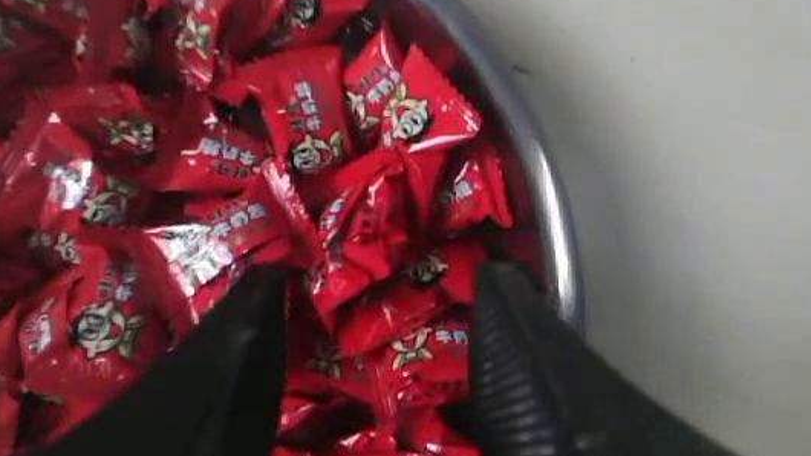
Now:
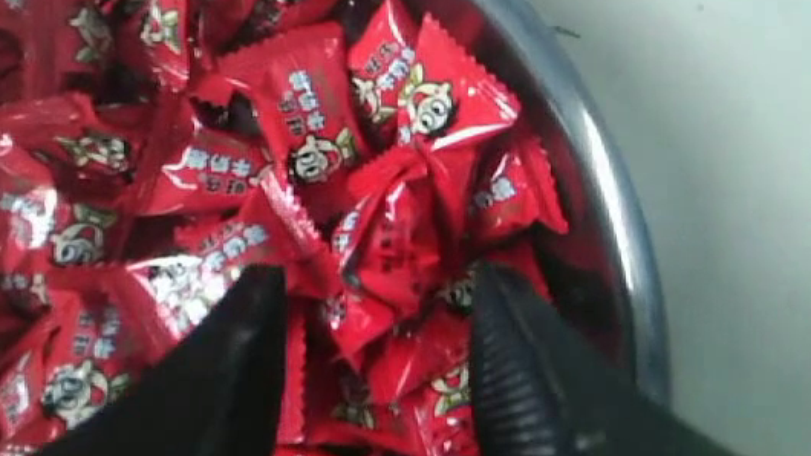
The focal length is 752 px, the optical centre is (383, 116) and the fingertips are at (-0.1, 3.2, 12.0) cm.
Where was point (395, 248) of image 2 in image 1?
[372, 228]
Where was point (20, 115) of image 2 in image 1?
[71, 97]
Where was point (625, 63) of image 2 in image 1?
[567, 98]
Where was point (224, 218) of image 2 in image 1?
[231, 196]
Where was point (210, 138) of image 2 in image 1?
[223, 131]
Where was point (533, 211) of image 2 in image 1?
[485, 209]
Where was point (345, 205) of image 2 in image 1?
[332, 193]
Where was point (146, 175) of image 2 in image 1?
[167, 157]
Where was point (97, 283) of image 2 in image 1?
[119, 242]
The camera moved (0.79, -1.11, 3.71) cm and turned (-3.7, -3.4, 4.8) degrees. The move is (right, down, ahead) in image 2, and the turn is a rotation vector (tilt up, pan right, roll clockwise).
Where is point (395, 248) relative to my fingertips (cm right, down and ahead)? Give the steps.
In image 1: (372, 228)
Lens distortion: small
Without the rotation = (372, 228) rotated by (3.7, 3.4, -4.8) degrees = (424, 178)
Shift in y = 178 - 248 = -70 px
Pixels from centre = 178 - 116 = 62 px
Depth = (focal length * move down - pixels from centre * move ahead) / shift = (752 * (-1.11) - 62 * 3.71) / (-70) = (-834.72 - 230.02) / (-70) = -1064.74 / (-70) = 15.2 cm
Right of the camera = (x - centre x) * depth / focal length = (395 - 383) * 15.2 / 752 = 0.2 cm
Down from the camera = (y - centre y) * depth / focal length = (248 - 116) * 15.2 / 752 = 2.7 cm
Offset = (right, down, depth) - fingertips = (0.2, 2.7, 15.2) - (-0.1, 3.2, 12.0) = (0.3, -0.5, 3.2) cm
Between the fingers? no
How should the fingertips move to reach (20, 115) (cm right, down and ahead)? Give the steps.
In image 1: (71, 97)
Lens distortion: small
Without the rotation = (71, 97) rotated by (3.7, 3.4, -4.8) degrees = (119, 73)
Shift in x = 119 - 20 = 99 px
Pixels from centre = 119 - 383 = -264 px
Depth = (focal length * move right - pixels from centre * move ahead) / shift = (752 * 0.79 - (-264) * 3.71) / 99 = (594.08 - (-979.44)) / 99 = 1573.52 / 99 = 15.9 cm
Right of the camera = (x - centre x) * depth / focal length = (20 - 383) * 15.9 / 752 = -7.7 cm
Down from the camera = (y - centre y) * depth / focal length = (115 - 116) * 15.9 / 752 = 0.0 cm
Offset = (right, down, depth) - fingertips = (-7.7, 0.0, 15.9) - (-0.1, 3.2, 12.0) = (-7.6, -3.2, 3.9) cm
Between the fingers? no
